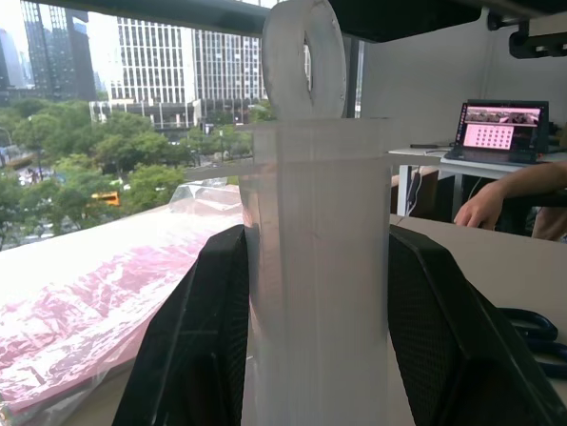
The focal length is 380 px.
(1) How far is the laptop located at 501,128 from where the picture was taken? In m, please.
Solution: 1.085
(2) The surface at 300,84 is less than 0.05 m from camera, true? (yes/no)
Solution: no
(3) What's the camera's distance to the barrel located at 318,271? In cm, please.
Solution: 8.4
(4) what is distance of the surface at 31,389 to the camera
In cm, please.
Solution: 24.1
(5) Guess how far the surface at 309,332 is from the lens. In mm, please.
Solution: 88
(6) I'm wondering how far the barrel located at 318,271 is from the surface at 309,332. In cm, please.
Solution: 1.6
